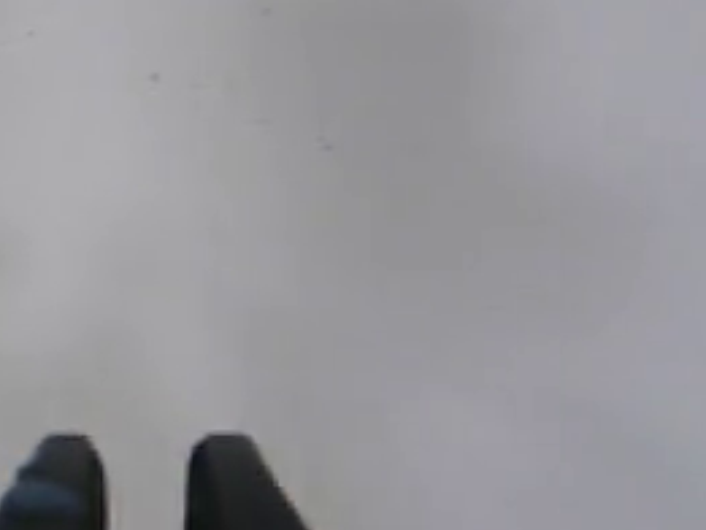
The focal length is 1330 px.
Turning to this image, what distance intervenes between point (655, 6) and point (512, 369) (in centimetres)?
14.6

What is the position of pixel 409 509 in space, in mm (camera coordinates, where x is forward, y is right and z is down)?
(564, 22, 100)

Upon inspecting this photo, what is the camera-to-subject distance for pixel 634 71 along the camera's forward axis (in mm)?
468

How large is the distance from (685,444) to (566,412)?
1.68 inches

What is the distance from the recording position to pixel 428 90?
0.507 m

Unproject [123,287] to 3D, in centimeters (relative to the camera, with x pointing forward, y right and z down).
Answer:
(61.0, -10.6, 1.1)

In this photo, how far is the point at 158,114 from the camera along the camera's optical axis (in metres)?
0.574

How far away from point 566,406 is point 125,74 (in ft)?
0.760

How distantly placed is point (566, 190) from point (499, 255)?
1.46 inches

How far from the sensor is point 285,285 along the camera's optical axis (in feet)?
1.851

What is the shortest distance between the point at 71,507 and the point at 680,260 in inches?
15.87

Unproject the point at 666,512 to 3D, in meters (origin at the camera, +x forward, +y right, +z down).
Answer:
(0.508, 0.110, 0.088)

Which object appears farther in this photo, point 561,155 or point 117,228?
point 117,228

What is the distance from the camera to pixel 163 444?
0.623 metres

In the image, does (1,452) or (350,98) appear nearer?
(350,98)

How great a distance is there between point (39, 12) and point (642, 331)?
0.975 feet

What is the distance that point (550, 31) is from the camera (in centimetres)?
47.8

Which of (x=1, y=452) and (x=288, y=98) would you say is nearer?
(x=288, y=98)

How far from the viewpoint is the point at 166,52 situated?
564 millimetres

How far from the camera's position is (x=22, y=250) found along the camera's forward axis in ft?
2.092

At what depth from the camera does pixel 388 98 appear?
51.6 cm
